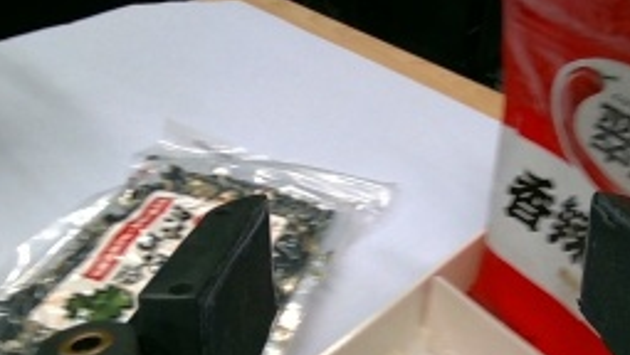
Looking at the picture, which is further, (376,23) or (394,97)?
(376,23)

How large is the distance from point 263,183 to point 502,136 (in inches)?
7.36

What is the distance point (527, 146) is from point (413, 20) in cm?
159.6

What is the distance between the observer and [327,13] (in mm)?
1720

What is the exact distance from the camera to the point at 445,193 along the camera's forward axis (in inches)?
15.75

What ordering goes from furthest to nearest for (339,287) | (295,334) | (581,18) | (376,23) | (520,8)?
(376,23) → (339,287) → (295,334) → (520,8) → (581,18)

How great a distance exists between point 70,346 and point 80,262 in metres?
0.289

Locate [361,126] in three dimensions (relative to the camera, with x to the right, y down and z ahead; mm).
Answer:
(43, -44, 471)

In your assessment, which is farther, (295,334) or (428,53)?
(428,53)

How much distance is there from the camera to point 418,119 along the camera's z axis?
1.571 ft

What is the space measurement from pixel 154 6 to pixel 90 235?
414mm

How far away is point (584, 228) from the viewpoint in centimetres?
22.0

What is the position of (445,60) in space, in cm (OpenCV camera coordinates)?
(44.2, -39.4, 177.2)

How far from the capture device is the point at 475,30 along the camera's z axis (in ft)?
5.555

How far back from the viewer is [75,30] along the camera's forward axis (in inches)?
24.74

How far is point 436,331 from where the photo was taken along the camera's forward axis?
0.279 m

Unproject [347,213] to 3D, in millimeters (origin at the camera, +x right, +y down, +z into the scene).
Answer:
(23, 25, 370)

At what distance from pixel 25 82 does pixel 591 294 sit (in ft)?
1.831

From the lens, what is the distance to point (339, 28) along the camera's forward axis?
2.230ft

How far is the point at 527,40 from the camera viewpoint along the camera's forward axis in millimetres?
221

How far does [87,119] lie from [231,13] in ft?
0.817

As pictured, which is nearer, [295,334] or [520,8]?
[520,8]

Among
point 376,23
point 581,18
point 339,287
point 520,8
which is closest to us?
point 581,18
